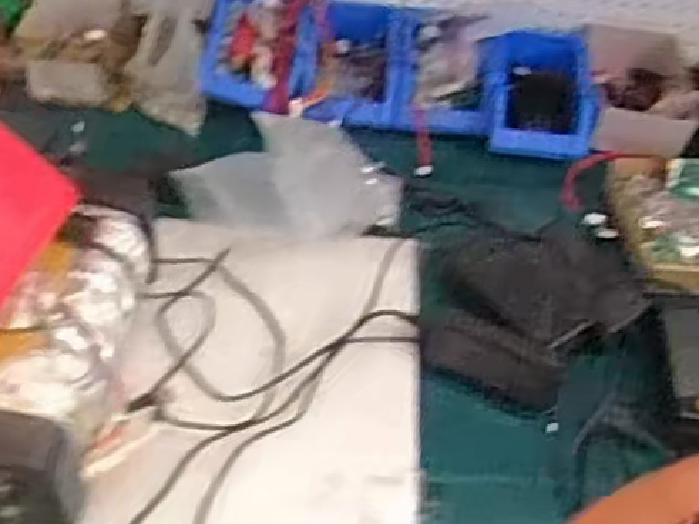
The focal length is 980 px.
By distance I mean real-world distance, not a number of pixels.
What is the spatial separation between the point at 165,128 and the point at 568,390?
568 mm

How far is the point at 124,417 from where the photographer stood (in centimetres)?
84.3

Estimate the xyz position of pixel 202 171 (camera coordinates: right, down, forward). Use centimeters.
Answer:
(-15.9, -9.8, 105.6)

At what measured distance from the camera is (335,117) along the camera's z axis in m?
1.161

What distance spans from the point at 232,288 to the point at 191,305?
54mm

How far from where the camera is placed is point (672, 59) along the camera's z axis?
1.327m

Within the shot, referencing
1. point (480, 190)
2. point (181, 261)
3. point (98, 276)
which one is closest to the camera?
point (98, 276)

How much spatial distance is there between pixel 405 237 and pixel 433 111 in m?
0.188

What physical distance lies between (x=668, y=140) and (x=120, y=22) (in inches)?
28.21

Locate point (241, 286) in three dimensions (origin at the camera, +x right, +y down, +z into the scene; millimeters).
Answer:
(-114, 26, 1033)

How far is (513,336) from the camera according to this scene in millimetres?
972

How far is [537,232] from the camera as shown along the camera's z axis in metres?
1.096

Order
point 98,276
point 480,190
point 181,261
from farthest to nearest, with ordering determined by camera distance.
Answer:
point 480,190 → point 181,261 → point 98,276

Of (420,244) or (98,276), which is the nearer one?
(98,276)

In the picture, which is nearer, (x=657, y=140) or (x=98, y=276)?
(x=98, y=276)

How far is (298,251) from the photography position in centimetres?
107.0

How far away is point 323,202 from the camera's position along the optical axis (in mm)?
1095

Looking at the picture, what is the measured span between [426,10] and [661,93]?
0.313m

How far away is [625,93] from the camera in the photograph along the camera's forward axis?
1259 millimetres

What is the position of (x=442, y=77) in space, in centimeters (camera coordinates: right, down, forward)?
(11.4, -22.6, 120.6)

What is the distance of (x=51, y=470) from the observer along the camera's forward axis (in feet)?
2.400

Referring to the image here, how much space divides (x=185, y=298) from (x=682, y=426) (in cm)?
49.7
